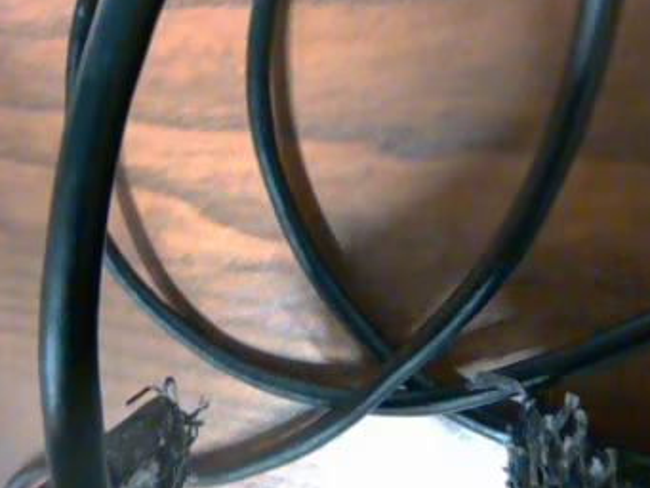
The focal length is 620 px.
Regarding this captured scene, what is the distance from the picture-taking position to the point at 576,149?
0.091m

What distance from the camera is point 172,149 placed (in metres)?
0.136

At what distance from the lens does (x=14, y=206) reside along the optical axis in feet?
0.558

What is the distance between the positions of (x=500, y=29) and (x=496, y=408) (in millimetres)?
62

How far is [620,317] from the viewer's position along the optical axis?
0.301 feet

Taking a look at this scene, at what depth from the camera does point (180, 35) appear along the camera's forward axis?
131 millimetres

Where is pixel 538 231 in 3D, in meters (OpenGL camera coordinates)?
(0.033, 0.002, -0.096)

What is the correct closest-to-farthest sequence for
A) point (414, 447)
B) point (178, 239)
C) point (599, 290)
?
point (599, 290)
point (414, 447)
point (178, 239)

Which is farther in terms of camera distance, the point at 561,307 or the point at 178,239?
the point at 178,239

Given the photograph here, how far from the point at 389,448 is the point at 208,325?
48mm

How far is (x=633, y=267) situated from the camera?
0.295ft

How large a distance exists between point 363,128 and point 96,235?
6.3cm

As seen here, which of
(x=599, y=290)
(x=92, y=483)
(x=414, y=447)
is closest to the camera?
(x=92, y=483)

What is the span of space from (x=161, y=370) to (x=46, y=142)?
0.066 metres

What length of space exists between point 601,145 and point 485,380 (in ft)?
0.138

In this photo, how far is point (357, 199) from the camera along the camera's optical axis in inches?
4.46

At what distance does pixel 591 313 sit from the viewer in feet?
0.308

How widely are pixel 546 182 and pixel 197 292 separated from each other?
0.079 meters

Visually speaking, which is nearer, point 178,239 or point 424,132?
point 424,132

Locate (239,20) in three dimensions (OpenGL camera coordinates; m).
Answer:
(-0.017, 0.045, -0.123)

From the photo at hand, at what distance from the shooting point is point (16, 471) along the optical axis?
0.605 feet

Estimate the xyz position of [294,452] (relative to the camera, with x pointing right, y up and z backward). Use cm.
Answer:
(-0.6, -4.2, -12.7)

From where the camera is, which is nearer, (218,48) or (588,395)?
(588,395)
